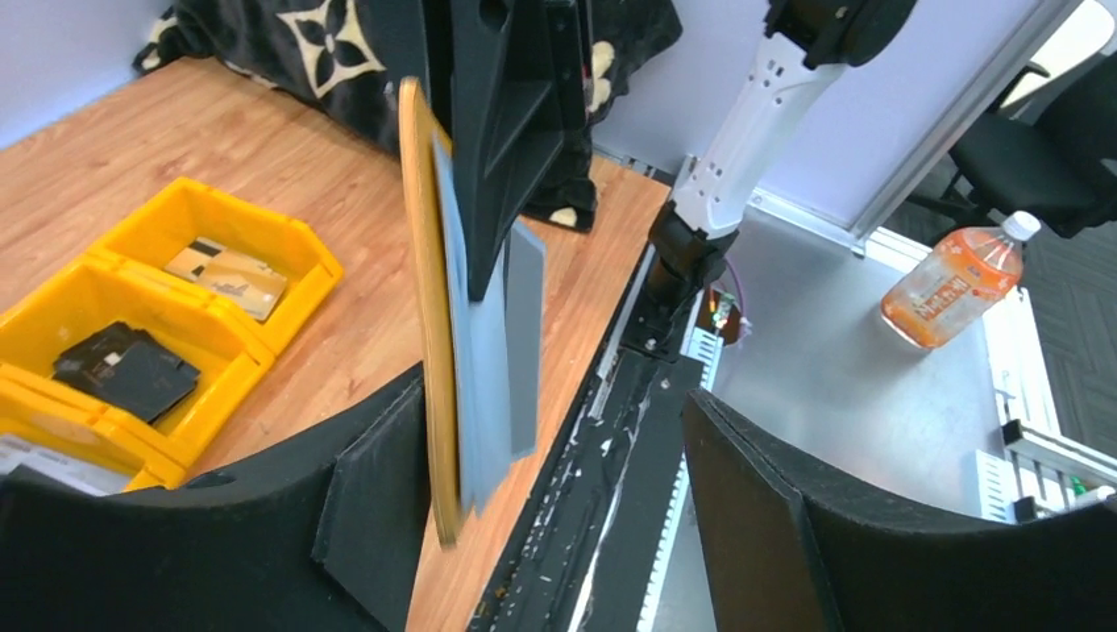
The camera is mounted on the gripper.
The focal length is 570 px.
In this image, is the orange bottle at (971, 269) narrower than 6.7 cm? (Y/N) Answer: N
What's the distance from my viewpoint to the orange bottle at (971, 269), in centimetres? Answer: I'd estimate 66.8 cm.
